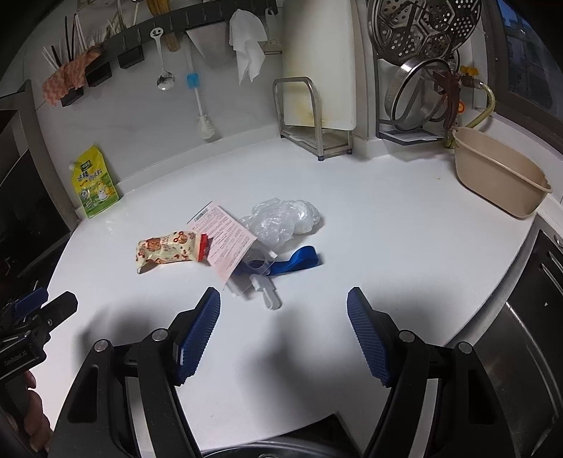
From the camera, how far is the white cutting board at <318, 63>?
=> Close to 30.4 centimetres.
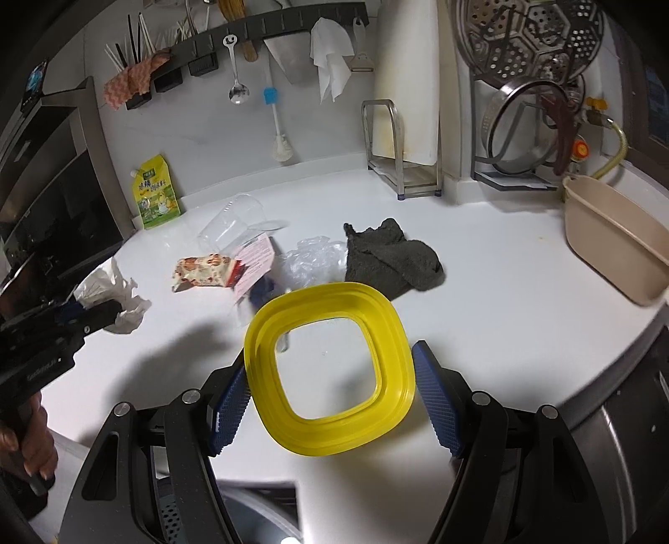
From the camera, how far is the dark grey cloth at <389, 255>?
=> Close to 22.2 centimetres.
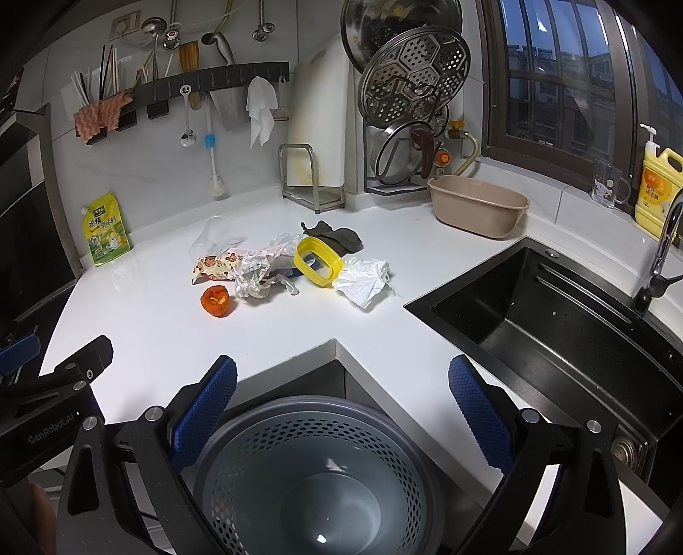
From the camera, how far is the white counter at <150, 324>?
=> Close to 29.6 centimetres.
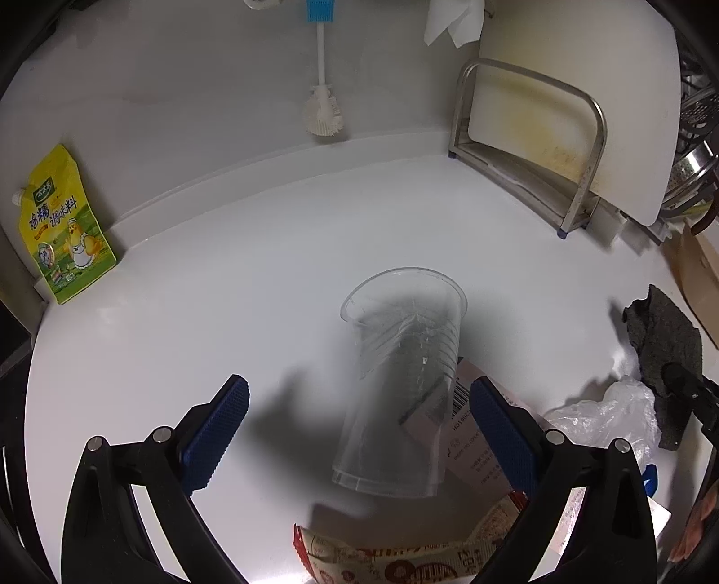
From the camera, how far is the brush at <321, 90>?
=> Close to 23.4 centimetres.
